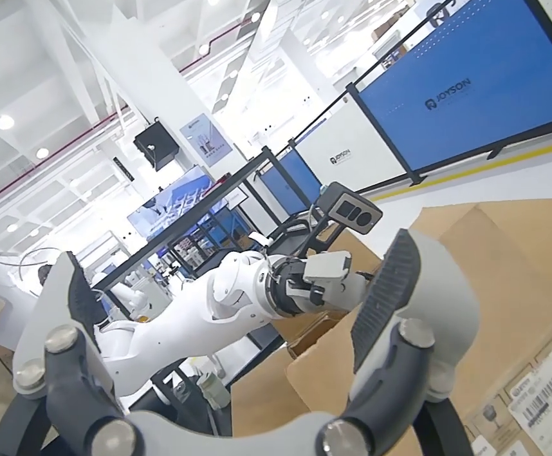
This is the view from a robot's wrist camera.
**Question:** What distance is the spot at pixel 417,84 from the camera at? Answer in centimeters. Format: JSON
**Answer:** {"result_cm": 251.7}

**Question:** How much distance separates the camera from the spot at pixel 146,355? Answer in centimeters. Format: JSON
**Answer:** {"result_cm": 46.7}

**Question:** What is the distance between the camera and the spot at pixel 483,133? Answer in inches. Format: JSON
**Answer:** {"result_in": 95.3}

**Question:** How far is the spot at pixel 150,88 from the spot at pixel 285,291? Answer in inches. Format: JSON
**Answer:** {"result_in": 174.8}

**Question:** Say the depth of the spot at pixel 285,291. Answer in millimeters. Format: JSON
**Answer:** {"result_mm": 348}

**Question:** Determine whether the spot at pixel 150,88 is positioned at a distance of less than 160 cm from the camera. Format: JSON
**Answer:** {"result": false}

